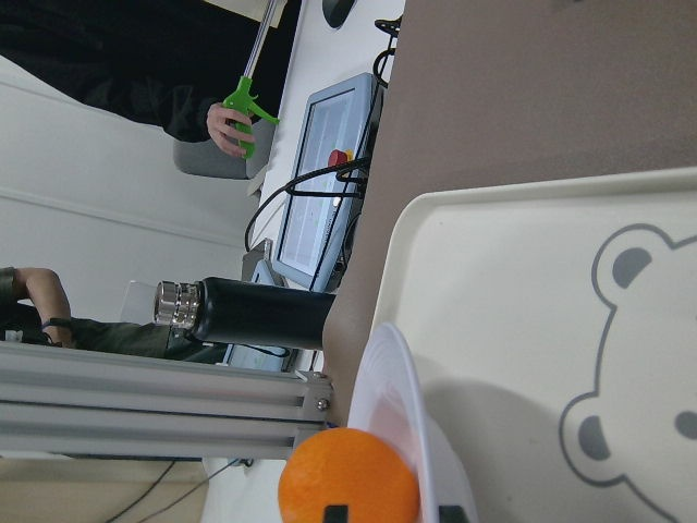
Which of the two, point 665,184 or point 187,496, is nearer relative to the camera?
point 665,184

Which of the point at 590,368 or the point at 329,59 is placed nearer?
the point at 590,368

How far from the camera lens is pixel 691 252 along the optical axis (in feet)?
0.607

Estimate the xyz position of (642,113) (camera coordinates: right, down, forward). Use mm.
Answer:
(127, -63, 217)

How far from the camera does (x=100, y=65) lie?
3.624 ft

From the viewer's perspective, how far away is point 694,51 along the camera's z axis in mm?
201

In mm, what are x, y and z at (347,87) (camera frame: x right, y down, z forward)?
(1, -240, 699)

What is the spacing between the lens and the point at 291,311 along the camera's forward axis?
0.575 m

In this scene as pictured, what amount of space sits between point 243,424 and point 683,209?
311 mm

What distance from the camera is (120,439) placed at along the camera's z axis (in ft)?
1.125

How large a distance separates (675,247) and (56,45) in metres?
1.235

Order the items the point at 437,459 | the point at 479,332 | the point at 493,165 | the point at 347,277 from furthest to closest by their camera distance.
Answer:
the point at 347,277 → the point at 493,165 → the point at 479,332 → the point at 437,459

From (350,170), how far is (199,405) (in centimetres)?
30.4

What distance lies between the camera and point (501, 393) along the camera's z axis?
25.2 centimetres

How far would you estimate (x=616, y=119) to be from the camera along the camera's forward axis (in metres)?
0.228

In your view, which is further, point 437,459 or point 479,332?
point 479,332

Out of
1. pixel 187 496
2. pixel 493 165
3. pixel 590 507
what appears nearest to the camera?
pixel 590 507

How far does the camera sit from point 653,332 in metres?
0.191

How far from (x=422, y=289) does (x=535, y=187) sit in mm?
110

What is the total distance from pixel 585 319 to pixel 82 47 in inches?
47.29

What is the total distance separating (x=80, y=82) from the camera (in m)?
1.113

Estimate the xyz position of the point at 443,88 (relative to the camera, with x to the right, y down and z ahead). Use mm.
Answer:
(69, -124, 362)

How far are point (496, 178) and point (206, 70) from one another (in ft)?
3.375
